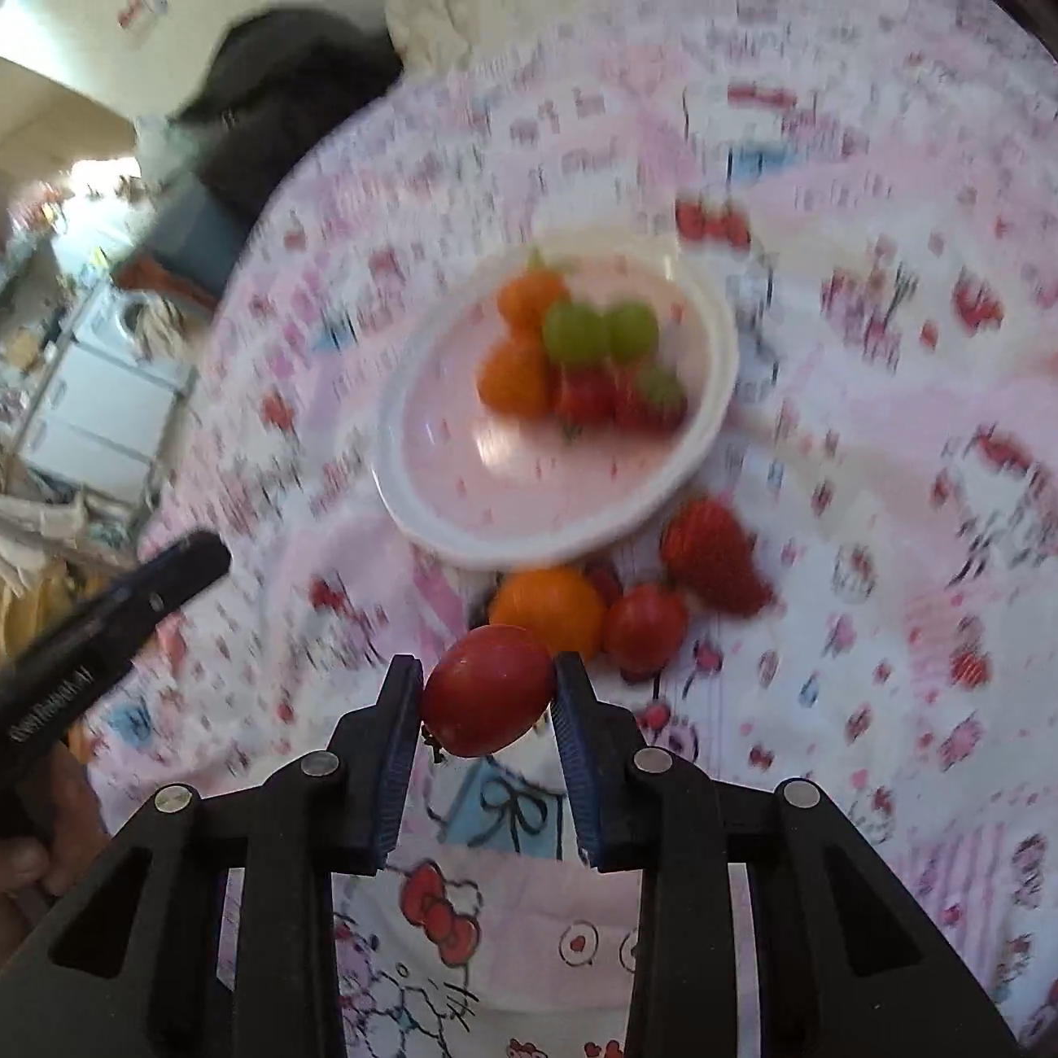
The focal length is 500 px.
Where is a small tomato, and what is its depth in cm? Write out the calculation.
Pixel: (644, 627)
Opposite edges: (612, 665), (678, 593)
Size in the image = √((678 − 612)² + (665 − 593)²) = 98 px
Actual size ≈ 3.4 cm
Depth = focal length × actual size ÷ size in the image = 500 × 3.4 ÷ 98 = 17.3 cm
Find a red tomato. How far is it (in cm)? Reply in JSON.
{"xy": [486, 691], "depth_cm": 11.0}
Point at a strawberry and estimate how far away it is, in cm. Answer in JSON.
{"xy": [710, 554], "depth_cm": 15.7}
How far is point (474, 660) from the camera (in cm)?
11.5
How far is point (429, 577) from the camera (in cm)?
24.9
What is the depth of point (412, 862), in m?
0.178
